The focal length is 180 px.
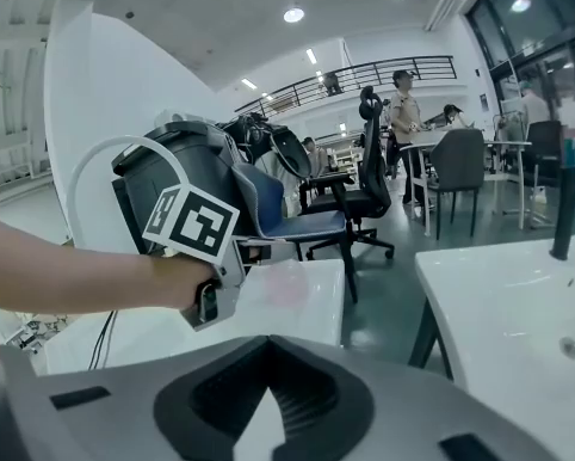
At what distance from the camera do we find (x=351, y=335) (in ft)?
2.289

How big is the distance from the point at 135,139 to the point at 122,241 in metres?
0.693

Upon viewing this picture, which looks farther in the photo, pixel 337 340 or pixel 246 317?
pixel 246 317

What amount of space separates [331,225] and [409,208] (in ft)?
6.045

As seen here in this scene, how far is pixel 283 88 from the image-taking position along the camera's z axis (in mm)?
4550

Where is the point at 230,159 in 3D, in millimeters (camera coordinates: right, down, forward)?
(-263, -343, 806)

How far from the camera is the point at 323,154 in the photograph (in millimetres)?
2699

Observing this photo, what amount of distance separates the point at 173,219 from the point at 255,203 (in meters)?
0.617

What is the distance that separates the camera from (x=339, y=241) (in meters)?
0.779

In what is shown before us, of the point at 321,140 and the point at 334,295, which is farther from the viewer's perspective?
the point at 321,140

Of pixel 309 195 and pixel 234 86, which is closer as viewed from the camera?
pixel 309 195

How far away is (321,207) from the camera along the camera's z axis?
1149 millimetres

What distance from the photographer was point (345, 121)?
4.621 meters

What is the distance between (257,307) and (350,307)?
73.8 centimetres

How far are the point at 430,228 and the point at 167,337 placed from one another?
191.9 cm

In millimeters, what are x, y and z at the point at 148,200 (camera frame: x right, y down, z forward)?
(-599, -146, 650)

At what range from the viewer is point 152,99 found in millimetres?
1537

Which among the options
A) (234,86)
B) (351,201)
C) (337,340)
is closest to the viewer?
(337,340)

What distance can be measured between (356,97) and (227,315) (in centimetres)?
579.5

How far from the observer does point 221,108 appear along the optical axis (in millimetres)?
2813

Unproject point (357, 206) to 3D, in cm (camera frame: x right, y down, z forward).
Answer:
(43.7, -15.6, 110.4)

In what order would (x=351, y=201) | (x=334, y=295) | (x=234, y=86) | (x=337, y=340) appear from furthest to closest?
(x=234, y=86), (x=351, y=201), (x=334, y=295), (x=337, y=340)

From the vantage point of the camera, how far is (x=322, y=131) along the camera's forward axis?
15.989 ft
